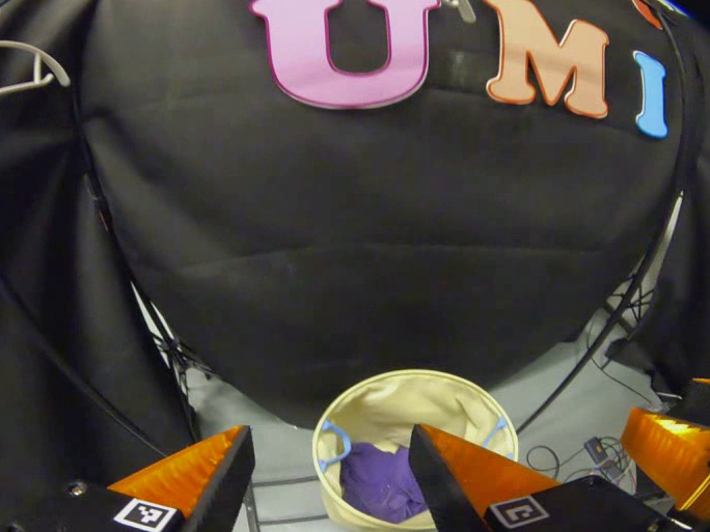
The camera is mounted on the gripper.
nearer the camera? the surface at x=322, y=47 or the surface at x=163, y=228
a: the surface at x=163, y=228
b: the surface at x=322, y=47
b
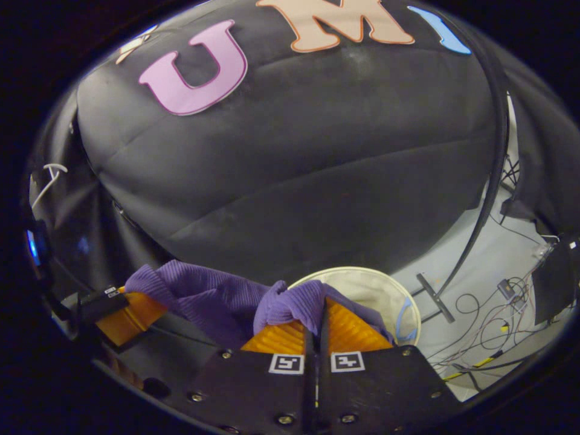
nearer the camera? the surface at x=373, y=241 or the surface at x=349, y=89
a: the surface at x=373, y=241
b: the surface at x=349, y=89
b
